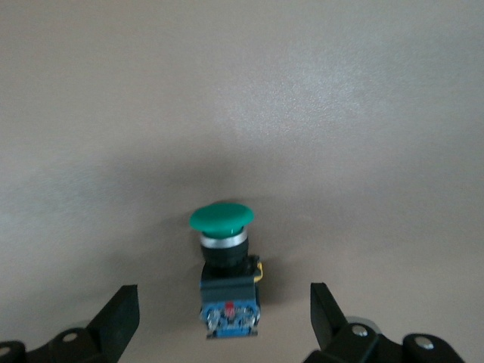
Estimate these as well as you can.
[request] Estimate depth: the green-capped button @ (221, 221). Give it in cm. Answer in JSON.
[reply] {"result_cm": 17.7}
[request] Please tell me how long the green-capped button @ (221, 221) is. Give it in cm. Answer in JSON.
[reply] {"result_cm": 3.8}
